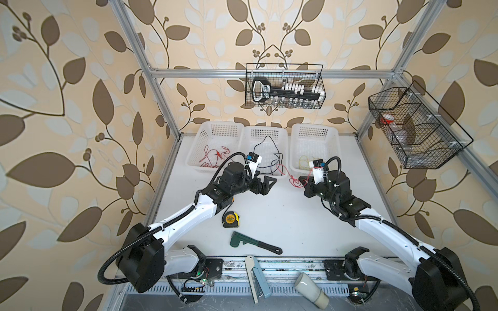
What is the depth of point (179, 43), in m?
0.844
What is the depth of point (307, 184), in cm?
71.3
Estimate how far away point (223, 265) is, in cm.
76.9
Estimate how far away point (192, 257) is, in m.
0.622
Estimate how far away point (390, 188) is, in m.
0.983
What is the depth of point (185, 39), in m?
0.832
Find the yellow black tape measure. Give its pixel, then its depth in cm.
(231, 219), 85.2 cm
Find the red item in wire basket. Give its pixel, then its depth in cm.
(387, 119), 81.8 cm
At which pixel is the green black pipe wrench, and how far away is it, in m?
(237, 238), 0.818 m
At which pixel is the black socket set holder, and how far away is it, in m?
(262, 90), 0.853 m
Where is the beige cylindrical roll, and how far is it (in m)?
(303, 284), 0.671 m
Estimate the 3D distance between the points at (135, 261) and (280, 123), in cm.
97.6
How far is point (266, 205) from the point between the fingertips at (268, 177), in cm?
21.7
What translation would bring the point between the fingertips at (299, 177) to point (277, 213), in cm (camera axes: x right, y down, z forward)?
-8.7, 18.4, 9.0
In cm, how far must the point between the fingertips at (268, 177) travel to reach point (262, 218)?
22.4
